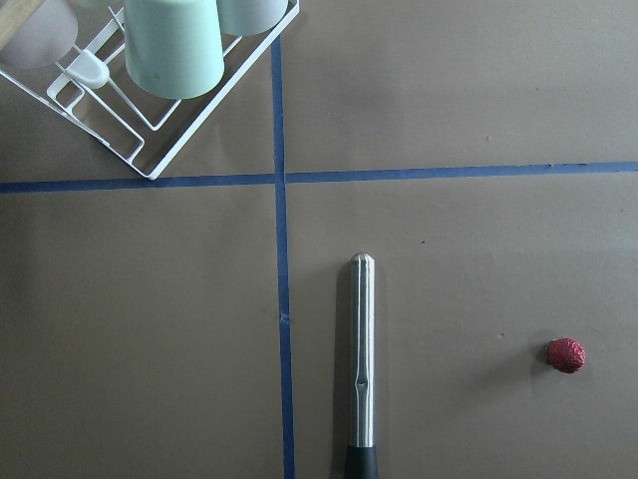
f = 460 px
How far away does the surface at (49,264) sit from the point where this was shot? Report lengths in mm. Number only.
438
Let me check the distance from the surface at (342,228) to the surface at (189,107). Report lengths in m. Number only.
0.188
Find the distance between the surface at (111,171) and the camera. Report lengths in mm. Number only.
445
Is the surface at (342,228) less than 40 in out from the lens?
Yes.
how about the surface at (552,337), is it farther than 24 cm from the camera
Yes.
